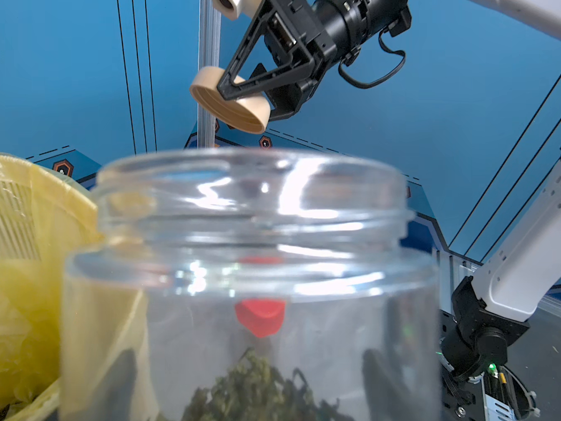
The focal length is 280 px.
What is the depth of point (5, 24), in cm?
42.7
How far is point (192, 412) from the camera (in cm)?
4.6
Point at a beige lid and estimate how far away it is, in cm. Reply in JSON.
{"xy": [250, 113], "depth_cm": 27.3}
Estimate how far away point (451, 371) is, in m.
0.45
